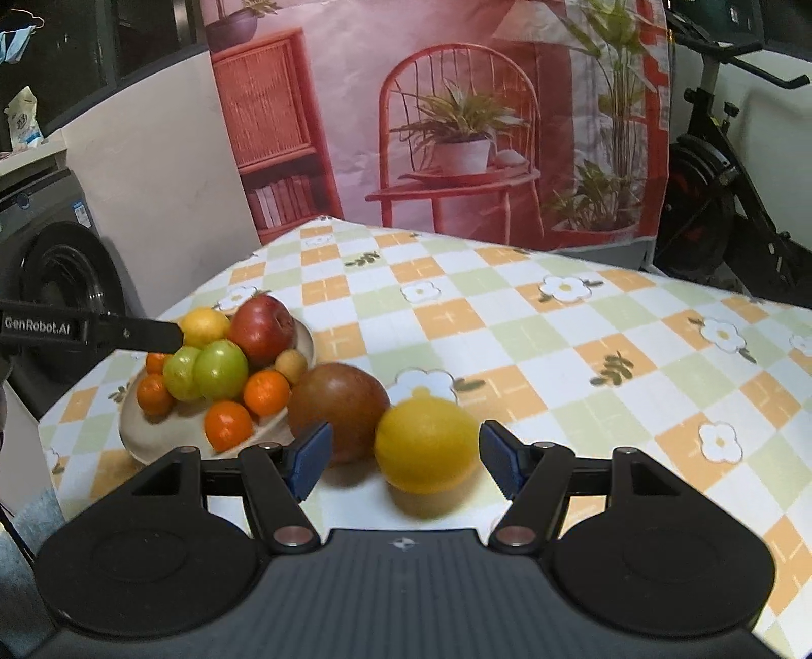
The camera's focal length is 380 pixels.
<question>Taking the bowl at (151, 441) as the fixed target, in which direction, right or left, must the brownish round fruit at (338, 398) travel within the frame?</question>
<answer>left</answer>
<question>Would a robot that picked up the yellow lemon and carried it to the red apple need to move it farther from the camera or closer to the camera?</question>
<answer>farther</answer>
<question>To be placed on the red apple, does the bowl at (151, 441) have to go down or up in the frame?</question>
<answer>up</answer>
<question>Relative to the photo, should the yellow lemon be pushed down or up so it arrives at the red apple?</question>
<answer>up</answer>
<question>In the camera view, which way is the red apple from the yellow lemon: left or right?</question>
<answer>left</answer>
<question>Is the yellow lemon skinnier than 2.6 cm?</question>
<answer>no</answer>
